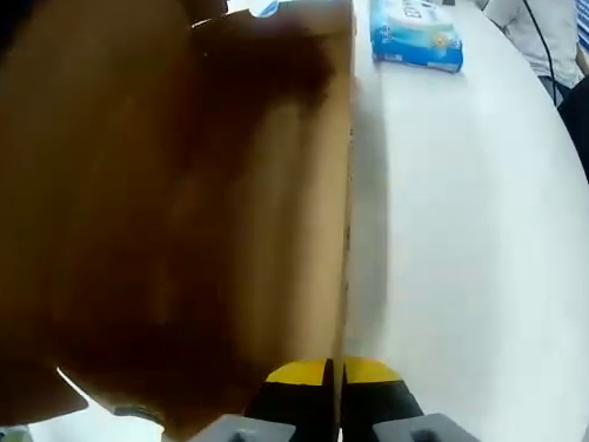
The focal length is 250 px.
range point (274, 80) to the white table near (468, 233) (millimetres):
224
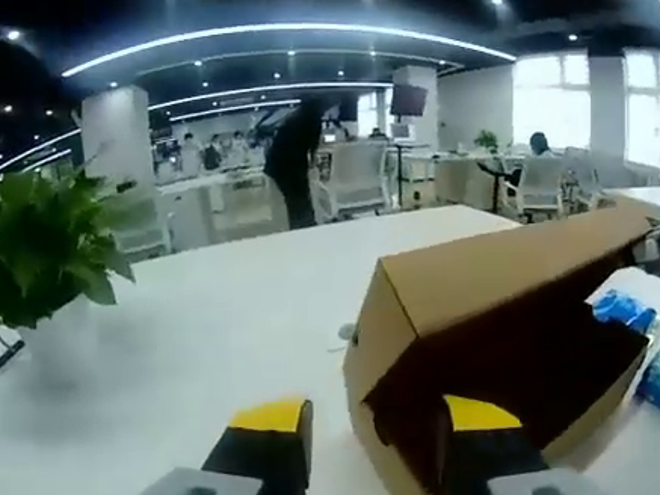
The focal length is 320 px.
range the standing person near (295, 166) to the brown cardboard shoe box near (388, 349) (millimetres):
2726
